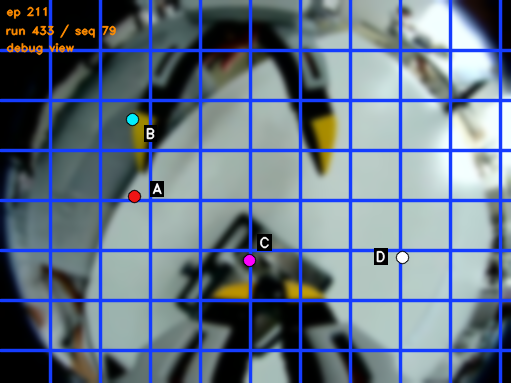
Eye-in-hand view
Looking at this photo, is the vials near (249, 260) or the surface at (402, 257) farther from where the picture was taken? the surface at (402, 257)
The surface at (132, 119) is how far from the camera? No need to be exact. approx. 0.18 meters
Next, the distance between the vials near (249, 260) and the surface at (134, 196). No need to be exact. approx. 0.19 meters
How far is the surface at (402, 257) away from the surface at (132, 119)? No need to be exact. approx. 0.48 meters
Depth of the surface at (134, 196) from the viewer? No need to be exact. approx. 0.20 meters
